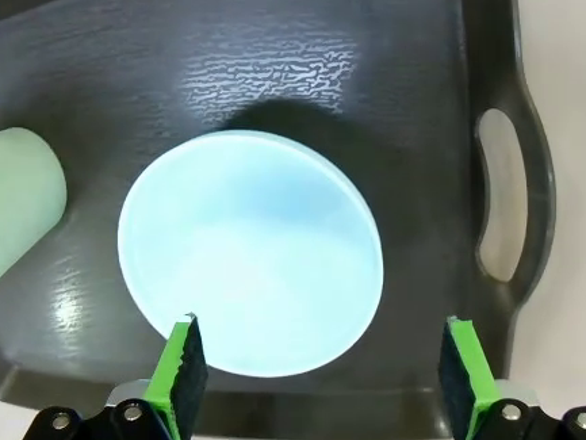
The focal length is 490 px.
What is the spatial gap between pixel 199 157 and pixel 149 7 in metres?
0.091

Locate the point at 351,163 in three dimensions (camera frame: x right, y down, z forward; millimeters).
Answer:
(27, -27, 231)

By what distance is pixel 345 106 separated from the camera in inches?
8.68

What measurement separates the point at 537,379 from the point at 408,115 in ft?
0.607

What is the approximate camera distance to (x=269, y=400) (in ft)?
0.977

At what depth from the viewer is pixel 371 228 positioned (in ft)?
0.598

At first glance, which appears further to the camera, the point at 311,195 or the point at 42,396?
the point at 42,396

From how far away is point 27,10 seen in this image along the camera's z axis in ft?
0.739

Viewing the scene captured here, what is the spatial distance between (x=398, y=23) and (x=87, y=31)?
15.5 cm

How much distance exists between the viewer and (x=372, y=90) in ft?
0.706

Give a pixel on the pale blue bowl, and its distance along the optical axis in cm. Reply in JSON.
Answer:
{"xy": [248, 253], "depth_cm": 20.0}

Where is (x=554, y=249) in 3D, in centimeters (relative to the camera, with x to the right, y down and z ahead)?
(13.7, 1.7, 23.4)

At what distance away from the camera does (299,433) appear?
0.283m

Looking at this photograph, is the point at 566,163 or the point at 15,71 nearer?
the point at 566,163

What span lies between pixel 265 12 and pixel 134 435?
0.594 feet

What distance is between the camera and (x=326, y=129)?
226 millimetres

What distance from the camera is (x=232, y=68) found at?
22.2 centimetres
